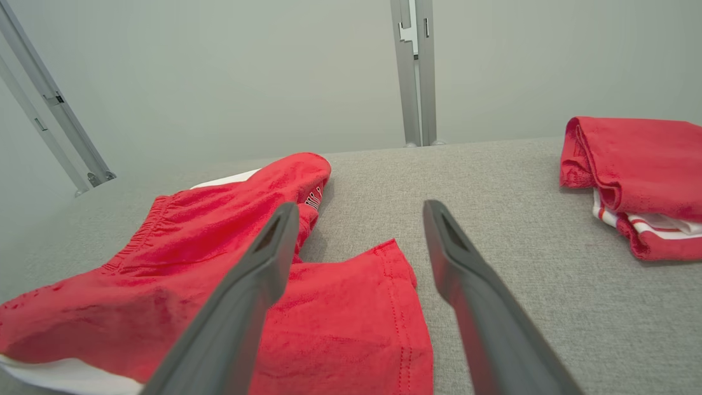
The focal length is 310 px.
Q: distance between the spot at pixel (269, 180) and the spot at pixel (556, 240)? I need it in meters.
Approx. 0.263 m.
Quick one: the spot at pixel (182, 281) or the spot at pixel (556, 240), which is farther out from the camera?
The spot at pixel (556, 240).
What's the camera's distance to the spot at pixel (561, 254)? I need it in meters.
Approx. 0.236 m.
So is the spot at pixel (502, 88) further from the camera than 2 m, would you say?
No.
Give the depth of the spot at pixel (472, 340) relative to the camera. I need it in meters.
Approx. 0.070 m.
